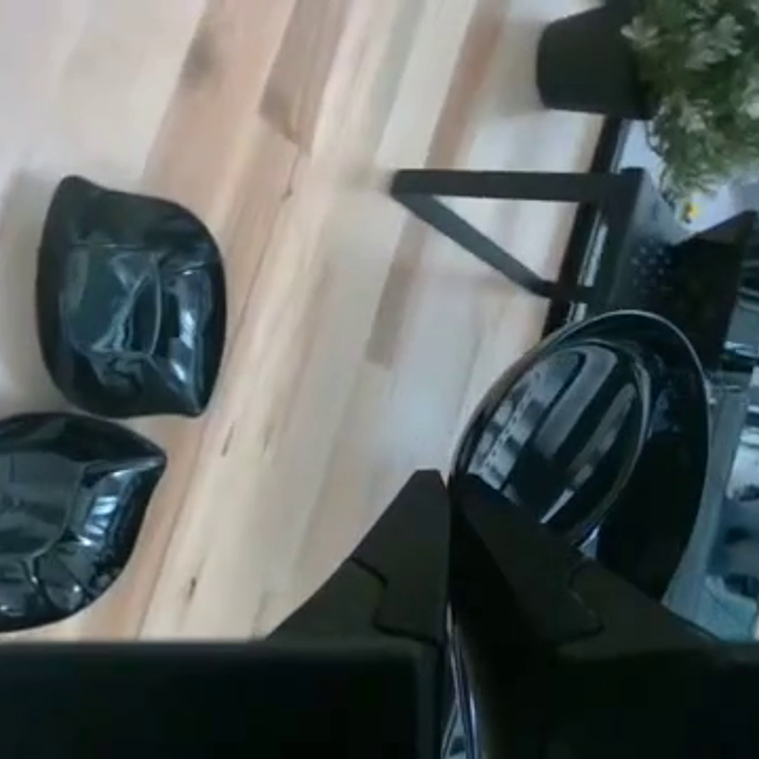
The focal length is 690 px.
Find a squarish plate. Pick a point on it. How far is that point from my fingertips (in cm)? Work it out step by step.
Where the fingertips would meet: at (450, 500), depth ≈ 10.9 cm
Squarish plate: at (129, 294), depth ≈ 27.3 cm
Forward = object depth - fingertip depth = 27.3 - 10.9 = 16.4 cm
Right of the fingertips ≈ -11.2 cm
Down from the fingertips ≈ -5.4 cm
Straight-line distance = √(forward² + right² + down²) = √(16.4² + (-11.2)² + (-5.4)²) = 20.6 cm
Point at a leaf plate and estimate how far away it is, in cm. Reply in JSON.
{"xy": [24, 517], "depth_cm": 25.1}
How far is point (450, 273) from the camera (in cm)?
48.1
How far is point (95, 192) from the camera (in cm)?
25.4
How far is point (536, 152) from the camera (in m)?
0.546
